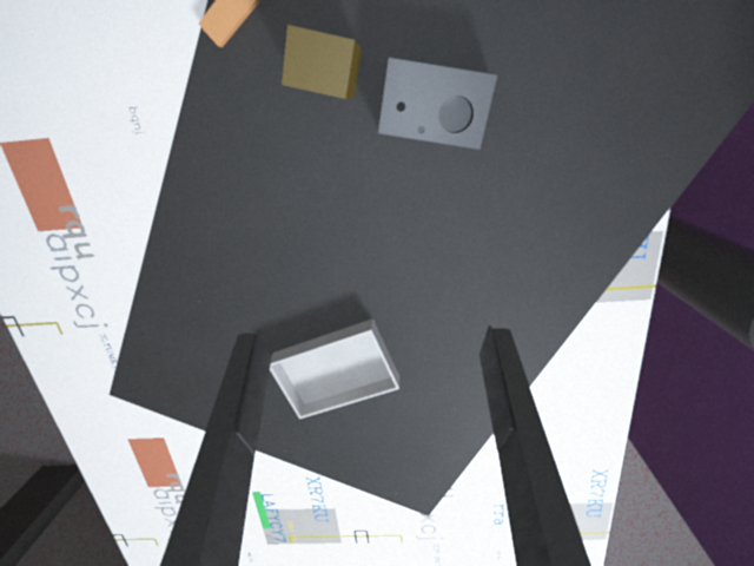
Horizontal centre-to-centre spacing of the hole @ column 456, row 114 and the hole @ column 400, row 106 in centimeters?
4
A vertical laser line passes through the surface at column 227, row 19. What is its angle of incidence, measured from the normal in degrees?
0
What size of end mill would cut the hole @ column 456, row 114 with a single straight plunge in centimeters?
3
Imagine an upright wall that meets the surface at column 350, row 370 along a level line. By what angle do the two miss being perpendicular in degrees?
0
